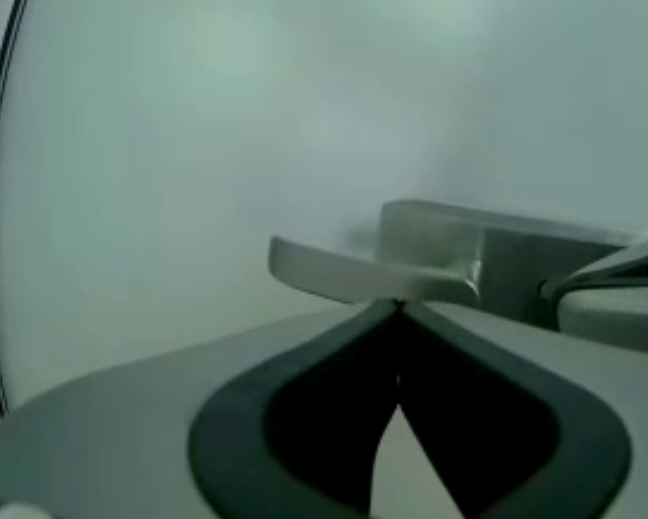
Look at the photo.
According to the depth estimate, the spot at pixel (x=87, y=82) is 460 millimeters from the camera.
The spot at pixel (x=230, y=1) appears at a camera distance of 442 millimeters.
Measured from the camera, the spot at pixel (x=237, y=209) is 540 millimeters away.
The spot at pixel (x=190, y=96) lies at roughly 482 millimeters from the camera.
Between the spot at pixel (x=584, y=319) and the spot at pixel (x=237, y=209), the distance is 493 millimeters.
